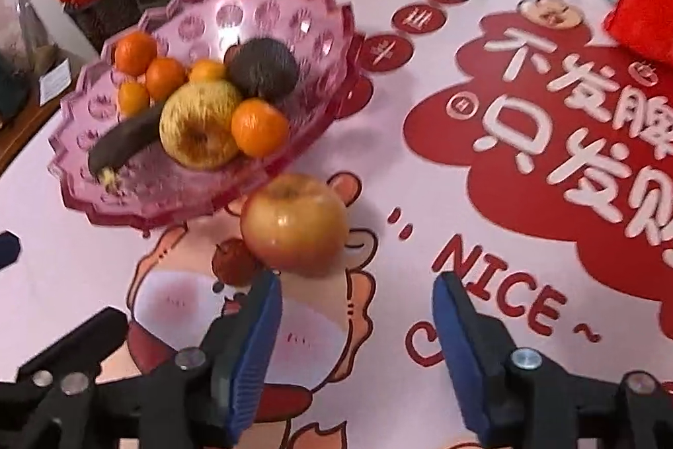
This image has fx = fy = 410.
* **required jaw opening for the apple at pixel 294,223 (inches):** 2.5
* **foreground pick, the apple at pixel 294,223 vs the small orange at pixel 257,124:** apple
